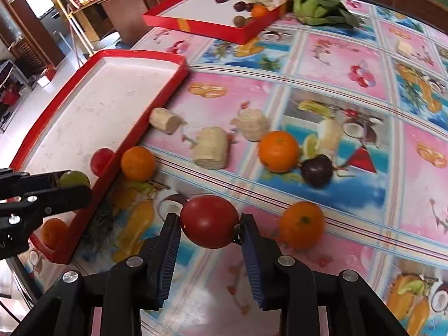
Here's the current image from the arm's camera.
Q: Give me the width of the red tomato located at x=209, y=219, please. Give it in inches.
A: 1.2 inches.
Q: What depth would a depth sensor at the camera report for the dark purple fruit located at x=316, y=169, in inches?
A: 6.3 inches.
